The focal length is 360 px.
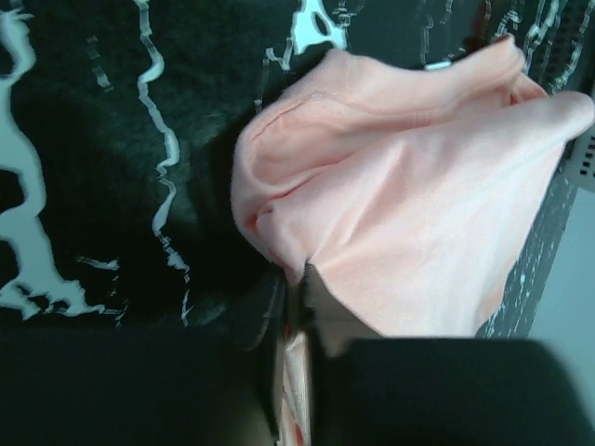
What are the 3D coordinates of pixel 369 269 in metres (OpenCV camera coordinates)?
(0.035, 0.021, 0.177)

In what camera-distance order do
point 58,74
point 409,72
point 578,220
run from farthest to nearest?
point 578,220, point 409,72, point 58,74

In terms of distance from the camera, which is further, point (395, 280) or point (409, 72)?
point (395, 280)

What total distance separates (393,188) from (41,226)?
13.3 centimetres

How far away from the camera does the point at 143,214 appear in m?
0.11

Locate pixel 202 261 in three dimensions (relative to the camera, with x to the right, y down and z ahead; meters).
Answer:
(-0.034, 0.012, 0.126)

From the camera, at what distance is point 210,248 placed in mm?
127

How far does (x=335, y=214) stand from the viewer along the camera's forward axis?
0.14m

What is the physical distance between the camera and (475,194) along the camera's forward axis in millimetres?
208

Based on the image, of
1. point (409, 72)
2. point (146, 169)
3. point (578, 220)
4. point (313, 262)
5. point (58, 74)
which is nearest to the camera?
point (58, 74)

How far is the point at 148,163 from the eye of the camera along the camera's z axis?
4.08 inches

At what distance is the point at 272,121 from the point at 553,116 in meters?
0.18

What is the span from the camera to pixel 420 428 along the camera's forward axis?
0.03 metres

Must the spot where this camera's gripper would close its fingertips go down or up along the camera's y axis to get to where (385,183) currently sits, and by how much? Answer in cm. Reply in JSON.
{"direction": "up", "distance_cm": 3.9}

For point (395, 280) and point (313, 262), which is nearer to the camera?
point (313, 262)

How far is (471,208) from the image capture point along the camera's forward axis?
217 mm

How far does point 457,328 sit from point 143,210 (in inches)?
9.58

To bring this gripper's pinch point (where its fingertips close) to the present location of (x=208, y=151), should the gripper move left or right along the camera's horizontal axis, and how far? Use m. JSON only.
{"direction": "left", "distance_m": 0.027}

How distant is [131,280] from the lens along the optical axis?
11.1 centimetres

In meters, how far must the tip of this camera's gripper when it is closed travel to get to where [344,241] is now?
0.03

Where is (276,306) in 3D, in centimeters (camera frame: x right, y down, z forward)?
(-0.6, 2.3, 10.4)

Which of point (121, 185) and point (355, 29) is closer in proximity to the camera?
point (121, 185)

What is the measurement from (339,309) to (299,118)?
0.07 m

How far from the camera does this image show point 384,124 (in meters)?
0.17

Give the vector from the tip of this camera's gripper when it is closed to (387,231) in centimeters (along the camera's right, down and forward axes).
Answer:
(4.4, -1.7, 2.2)

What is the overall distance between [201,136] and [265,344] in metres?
0.07

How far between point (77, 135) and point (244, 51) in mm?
55
